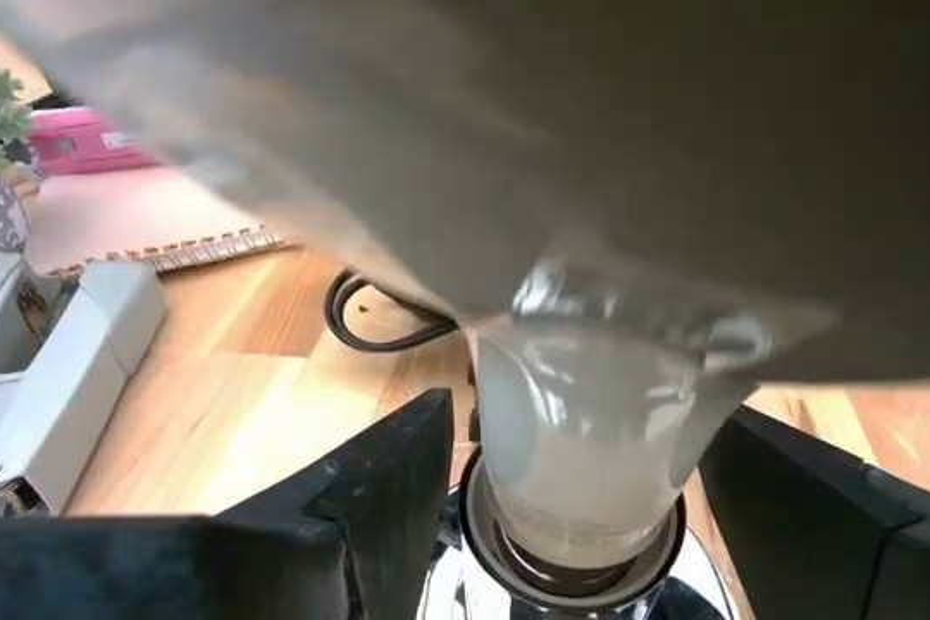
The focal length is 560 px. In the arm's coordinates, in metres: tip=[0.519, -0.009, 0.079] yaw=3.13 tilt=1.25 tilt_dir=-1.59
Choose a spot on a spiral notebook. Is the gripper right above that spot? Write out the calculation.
Spiral notebook: at (140, 214)
Where the gripper would land: (556, 599)
Error right in the picture ≈ -0.214 m
Error up in the picture ≈ 0.194 m
Picture right, in the arm's axes = (cos(yaw), sin(yaw)) = (cos(3.13), sin(3.13)) = (-1.000, 0.012)
Picture up, in the arm's axes = (-sin(yaw), cos(yaw)) = (-0.012, -1.000)
Move = error right · picture right + error up · picture up = -0.214 · (-1.000, 0.012) + 0.194 · (-0.012, -1.000) = (0.212, -0.197) m
New position = tip + move = (0.519, -0.009) + (0.212, -0.197) = (0.731, -0.206) m
Length of the move = √(0.212² + (-0.197)²) = 0.289 m
Lined up (within 0.02 m)? 0.289 ≥ 0.02, so no
